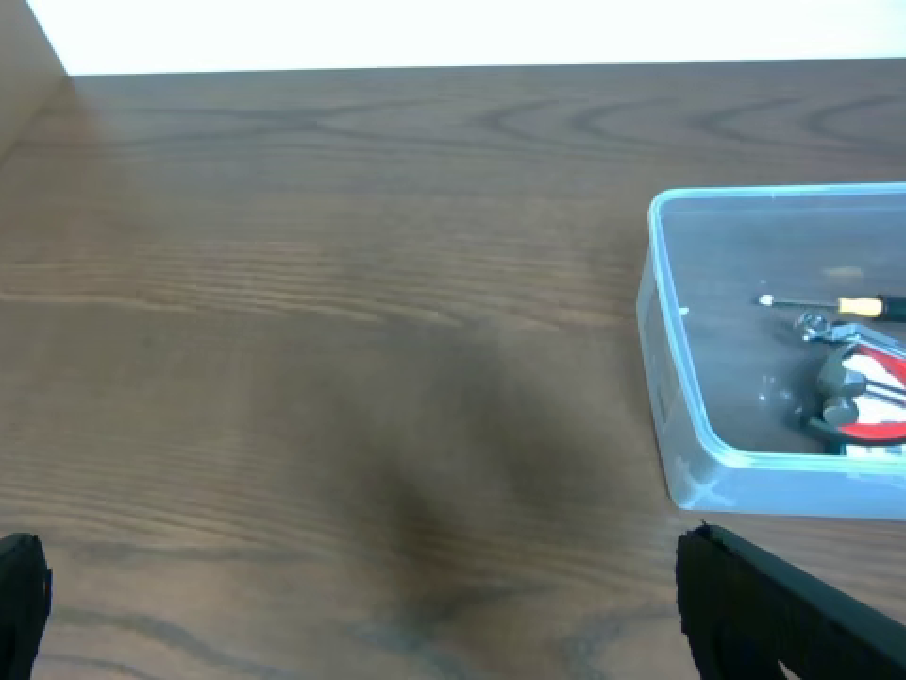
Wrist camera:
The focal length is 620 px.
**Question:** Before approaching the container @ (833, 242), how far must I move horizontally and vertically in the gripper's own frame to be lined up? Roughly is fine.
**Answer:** 30 centimetres to the right, then 4 centimetres down.

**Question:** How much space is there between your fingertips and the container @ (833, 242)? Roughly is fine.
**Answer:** 44 centimetres.

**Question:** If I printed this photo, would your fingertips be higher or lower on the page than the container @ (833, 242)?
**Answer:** Lower.

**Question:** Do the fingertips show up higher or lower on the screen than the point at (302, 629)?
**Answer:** Higher.

